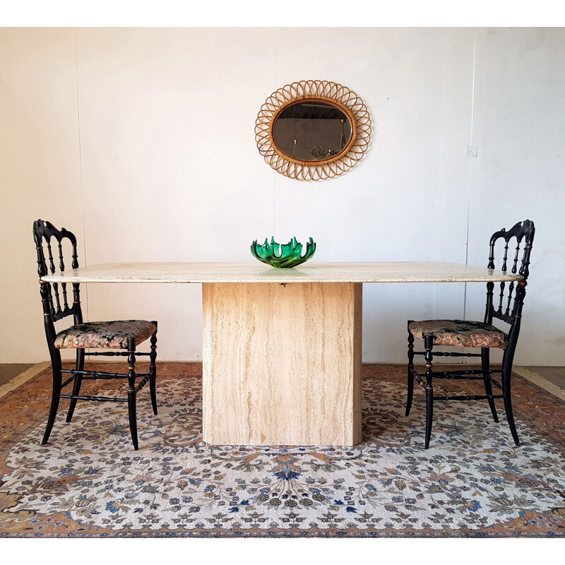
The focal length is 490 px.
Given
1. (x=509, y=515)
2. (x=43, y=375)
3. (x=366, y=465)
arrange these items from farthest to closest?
(x=43, y=375), (x=366, y=465), (x=509, y=515)

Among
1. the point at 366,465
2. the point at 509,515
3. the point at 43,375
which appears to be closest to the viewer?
the point at 509,515

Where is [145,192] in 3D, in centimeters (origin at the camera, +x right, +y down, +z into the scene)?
(-104, -68, 369)

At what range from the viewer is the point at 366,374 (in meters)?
3.47

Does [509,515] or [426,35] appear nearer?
[509,515]

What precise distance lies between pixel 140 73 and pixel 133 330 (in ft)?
7.19

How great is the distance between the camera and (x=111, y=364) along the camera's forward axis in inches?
145

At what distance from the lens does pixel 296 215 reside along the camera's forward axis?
3703 mm

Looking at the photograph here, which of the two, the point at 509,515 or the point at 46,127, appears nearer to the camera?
the point at 509,515

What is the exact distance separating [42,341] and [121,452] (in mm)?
1988

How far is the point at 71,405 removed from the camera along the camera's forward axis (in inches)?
99.0

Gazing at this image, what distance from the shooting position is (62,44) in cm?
359

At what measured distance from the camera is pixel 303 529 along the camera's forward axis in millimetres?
1583

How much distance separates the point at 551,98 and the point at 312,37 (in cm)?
181

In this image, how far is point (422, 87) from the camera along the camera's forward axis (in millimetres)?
3598

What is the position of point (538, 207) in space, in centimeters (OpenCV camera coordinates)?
(192, -56, 367)

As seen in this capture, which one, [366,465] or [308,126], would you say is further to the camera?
[308,126]

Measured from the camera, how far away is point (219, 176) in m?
3.68

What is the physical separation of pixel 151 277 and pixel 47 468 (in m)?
0.93

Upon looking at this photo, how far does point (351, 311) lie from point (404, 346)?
5.79 feet

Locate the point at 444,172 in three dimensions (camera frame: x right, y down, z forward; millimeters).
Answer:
(1212, -821, 3652)

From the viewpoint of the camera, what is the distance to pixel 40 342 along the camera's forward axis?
3789 mm

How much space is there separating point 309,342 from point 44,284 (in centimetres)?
121
